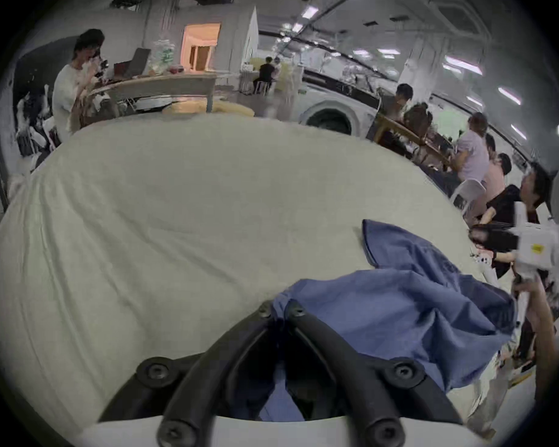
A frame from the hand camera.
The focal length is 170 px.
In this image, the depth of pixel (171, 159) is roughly 296 millimeters.
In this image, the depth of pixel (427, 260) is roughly 205 millimeters.
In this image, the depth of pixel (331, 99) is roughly 863 millimeters.
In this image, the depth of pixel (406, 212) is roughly 371 millimeters.
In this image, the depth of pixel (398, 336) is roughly 138 millimeters.
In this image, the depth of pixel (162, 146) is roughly 330 millimeters.
